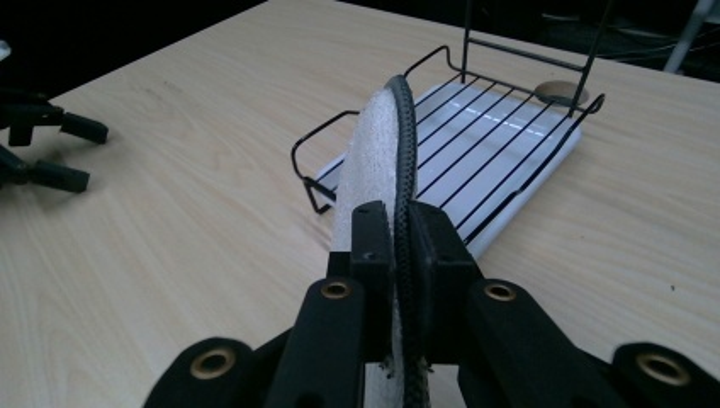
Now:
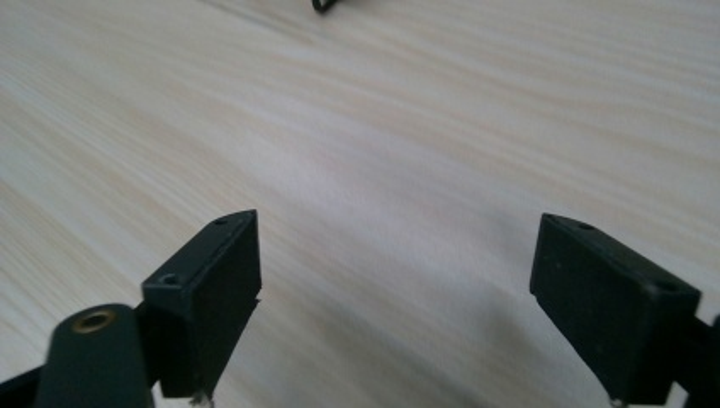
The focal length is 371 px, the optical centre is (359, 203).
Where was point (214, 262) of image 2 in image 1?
on the gripper
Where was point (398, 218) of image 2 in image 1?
out of view
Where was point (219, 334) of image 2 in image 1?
on the gripper
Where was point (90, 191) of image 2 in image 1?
out of view
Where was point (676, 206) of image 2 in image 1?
out of view
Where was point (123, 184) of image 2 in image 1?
out of view
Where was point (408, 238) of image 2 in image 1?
out of view
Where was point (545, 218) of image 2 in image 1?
on the gripper
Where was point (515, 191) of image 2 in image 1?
out of view
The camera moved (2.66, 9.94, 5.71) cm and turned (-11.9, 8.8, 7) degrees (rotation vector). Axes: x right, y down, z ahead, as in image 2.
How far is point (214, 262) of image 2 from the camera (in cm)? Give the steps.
In image 1: it moves with the camera, so can't triangulate
Depth ≈ 7.0 cm
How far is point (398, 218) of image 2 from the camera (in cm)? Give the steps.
In image 1: out of view, so can't triangulate
Depth ≈ 13.4 cm
